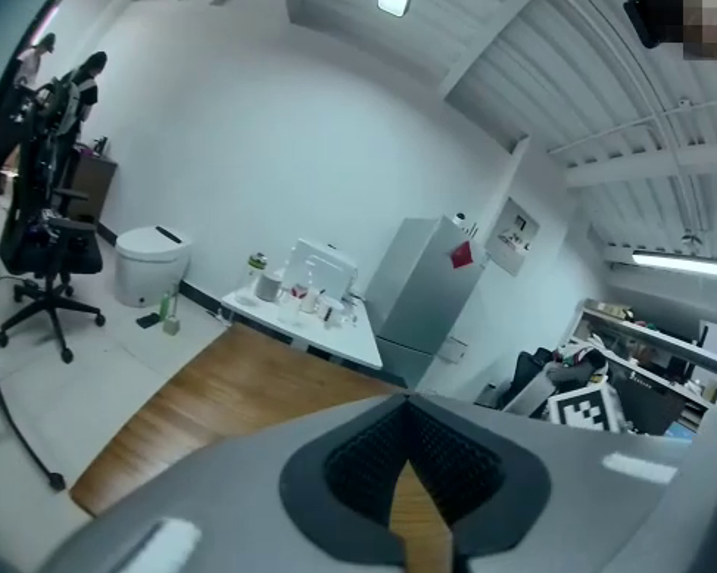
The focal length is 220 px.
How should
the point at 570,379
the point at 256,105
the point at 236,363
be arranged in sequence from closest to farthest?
the point at 236,363 → the point at 570,379 → the point at 256,105

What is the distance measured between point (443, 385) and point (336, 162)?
2186 mm

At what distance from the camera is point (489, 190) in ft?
5.74

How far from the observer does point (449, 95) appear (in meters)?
1.58

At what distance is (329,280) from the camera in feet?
3.44

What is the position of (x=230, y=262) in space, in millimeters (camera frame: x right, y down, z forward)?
(-1071, -195, 1787)

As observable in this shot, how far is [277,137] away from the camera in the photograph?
161.1 centimetres

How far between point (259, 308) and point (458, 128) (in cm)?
212.3

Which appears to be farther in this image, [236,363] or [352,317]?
[352,317]

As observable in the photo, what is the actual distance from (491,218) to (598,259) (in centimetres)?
220.0

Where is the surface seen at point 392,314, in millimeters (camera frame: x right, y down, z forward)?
(199, 167, 1306)

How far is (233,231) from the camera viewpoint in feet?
5.71

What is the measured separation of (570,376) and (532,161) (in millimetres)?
1962

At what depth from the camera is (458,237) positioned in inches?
49.71

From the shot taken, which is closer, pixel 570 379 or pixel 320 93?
pixel 570 379

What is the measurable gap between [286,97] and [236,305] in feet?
6.01

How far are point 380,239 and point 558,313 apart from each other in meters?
2.31

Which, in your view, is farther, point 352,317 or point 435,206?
point 435,206

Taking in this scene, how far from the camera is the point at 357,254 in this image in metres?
1.80

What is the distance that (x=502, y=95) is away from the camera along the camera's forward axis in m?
1.36

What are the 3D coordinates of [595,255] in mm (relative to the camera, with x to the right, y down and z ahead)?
(3197, -456, 1999)

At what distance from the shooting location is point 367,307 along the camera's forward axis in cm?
166.5

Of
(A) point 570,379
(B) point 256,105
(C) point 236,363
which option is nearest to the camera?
(C) point 236,363
